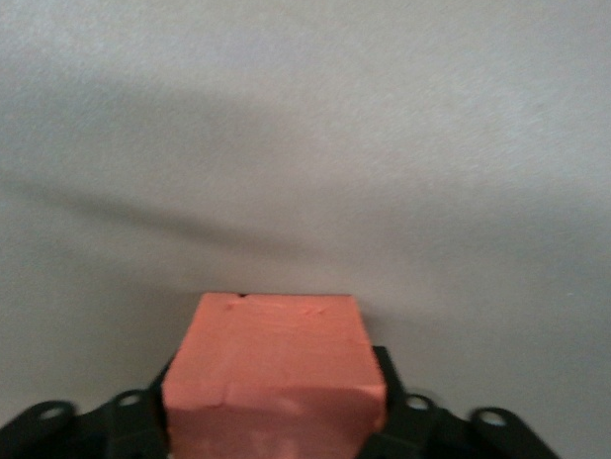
how far the spot at 454,260 from the orange block at pixel 274,380
Measure in cm. Digits only.
9
how much further back is the spot at 43,201 compared to the spot at 264,357
Measure in cm. Digits only.
3
Let me know the depth of the orange block at pixel 274,380. Measure in cm. Digits only.
11
Which is nearer to us in this shot, the spot at 292,390 or the spot at 108,135?
spot at 292,390
Tell me if the spot at 509,7 is nearer to the camera than 30 cm.
yes
